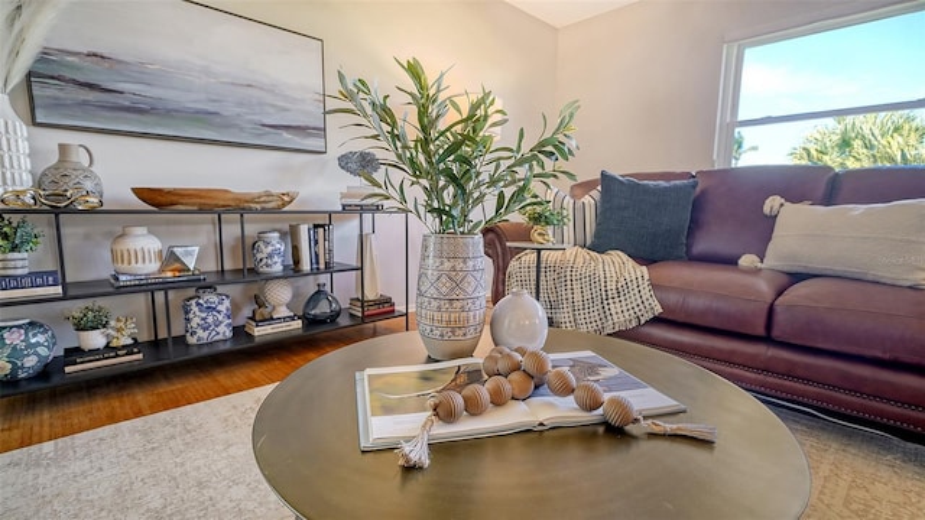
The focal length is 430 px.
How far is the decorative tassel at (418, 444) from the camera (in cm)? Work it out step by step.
Endpoints: (428, 414), (420, 469)
Real size ~ 7.5 cm
Size in the image = sqrt((428 - 420)**2 + (469 - 414)**2) = 56 px
Depth = focal length * real size / size in the image = 430 * 7.5 / 56 = 57.6 cm
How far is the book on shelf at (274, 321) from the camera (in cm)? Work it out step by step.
Endpoints: (246, 322), (301, 319)
Real size ~ 27.4 cm
Size in the image = sqrt((301 - 246)**2 + (322 - 319)**2) = 55 px
Depth = focal length * real size / size in the image = 430 * 27.4 / 55 = 214.2 cm
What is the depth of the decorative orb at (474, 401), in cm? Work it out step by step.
Endpoints: (475, 383), (475, 416)
Real size ~ 5.2 cm
Size in the image = 416 - 383 = 33 px
Depth = focal length * real size / size in the image = 430 * 5.2 / 33 = 67.8 cm
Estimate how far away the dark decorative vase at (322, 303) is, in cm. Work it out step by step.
Endpoints: (322, 282), (322, 324)
Real size ~ 22.2 cm
Size in the image = 324 - 282 = 42 px
Depth = focal length * real size / size in the image = 430 * 22.2 / 42 = 227.3 cm
